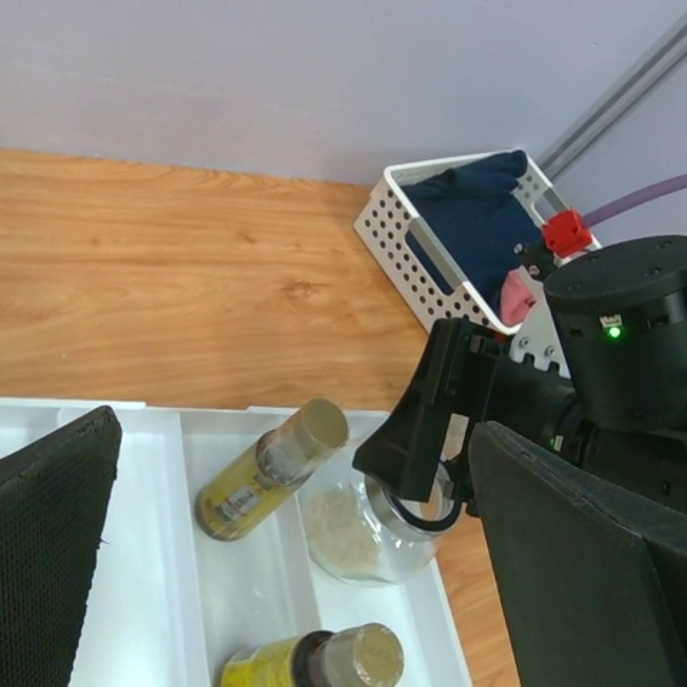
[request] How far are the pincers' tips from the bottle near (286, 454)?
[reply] about 19.0cm
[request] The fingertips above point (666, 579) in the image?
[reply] yes
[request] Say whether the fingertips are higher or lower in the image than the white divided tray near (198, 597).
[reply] higher
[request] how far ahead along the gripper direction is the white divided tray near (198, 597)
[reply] about 4.7cm
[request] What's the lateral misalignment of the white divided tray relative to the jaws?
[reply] 6.4cm left
